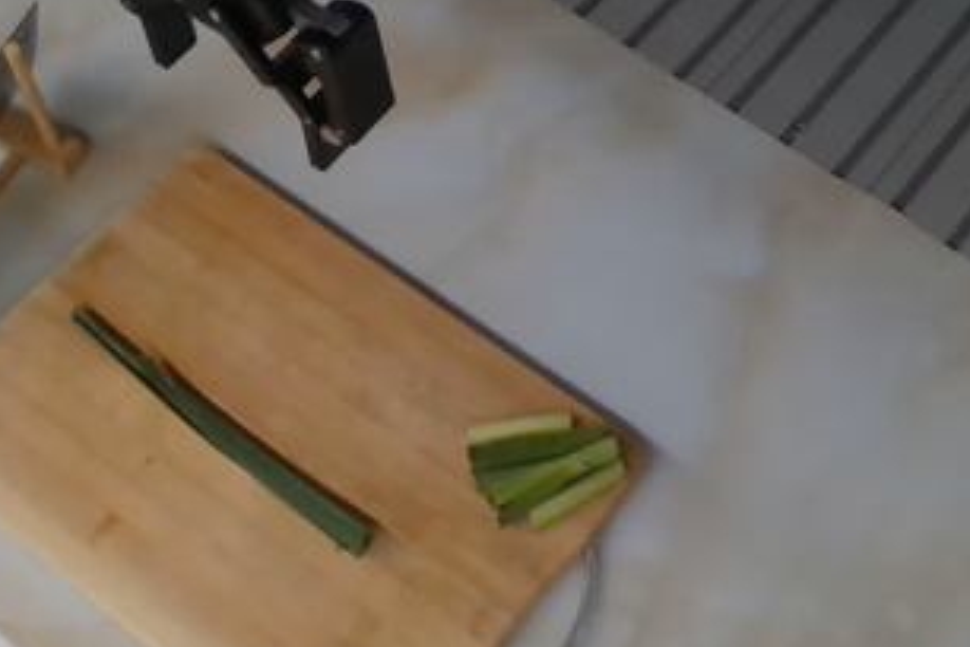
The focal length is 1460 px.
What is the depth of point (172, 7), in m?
0.636
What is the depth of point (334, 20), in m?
0.542
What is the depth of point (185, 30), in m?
0.652
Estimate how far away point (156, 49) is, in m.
0.645
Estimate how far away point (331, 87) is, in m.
0.557
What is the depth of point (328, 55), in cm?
53.9
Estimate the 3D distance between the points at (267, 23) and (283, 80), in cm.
2.9
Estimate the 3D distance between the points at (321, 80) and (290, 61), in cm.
2.8
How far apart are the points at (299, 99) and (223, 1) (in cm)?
5.0
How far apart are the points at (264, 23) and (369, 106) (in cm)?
5.4
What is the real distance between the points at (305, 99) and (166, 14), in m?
0.095
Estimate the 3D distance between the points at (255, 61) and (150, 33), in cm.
8.8
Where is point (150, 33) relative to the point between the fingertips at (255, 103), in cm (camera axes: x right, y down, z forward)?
-4.3, -2.9, -1.3
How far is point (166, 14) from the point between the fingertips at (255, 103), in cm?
5.4
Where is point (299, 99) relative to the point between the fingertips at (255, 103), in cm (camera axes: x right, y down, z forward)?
3.0, 0.5, -6.5
